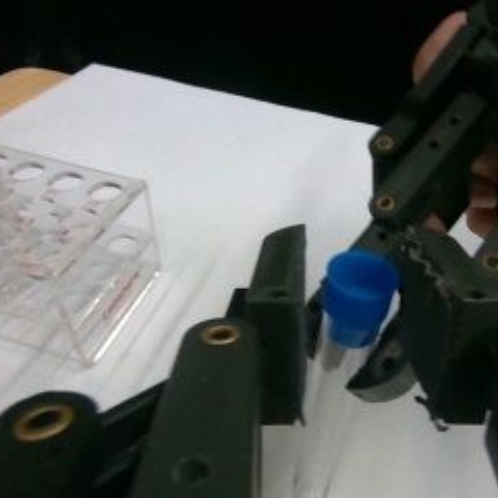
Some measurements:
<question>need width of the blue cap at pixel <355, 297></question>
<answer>The blue cap at pixel <355, 297> is roughly 0.016 m across.</answer>
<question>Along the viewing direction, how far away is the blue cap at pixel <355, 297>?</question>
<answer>From the viewpoint of this photo, the blue cap at pixel <355, 297> is 0.100 m away.</answer>
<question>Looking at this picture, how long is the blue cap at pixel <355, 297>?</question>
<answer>Taking its longest dimension, the blue cap at pixel <355, 297> measures about 0.024 m.</answer>
